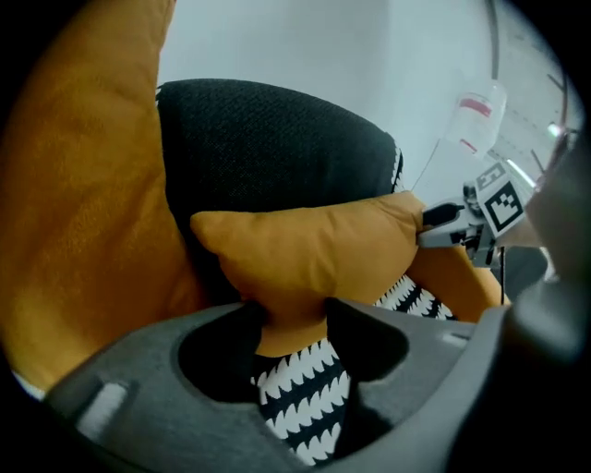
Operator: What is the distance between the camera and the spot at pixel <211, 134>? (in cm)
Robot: 9.9 cm
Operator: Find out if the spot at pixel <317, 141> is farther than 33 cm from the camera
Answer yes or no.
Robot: No
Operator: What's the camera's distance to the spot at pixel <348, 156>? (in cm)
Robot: 19.2 cm
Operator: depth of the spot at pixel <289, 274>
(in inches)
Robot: 3.7 in
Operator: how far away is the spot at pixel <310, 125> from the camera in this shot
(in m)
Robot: 0.144 m
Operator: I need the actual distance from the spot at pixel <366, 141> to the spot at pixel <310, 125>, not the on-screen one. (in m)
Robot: 0.122 m
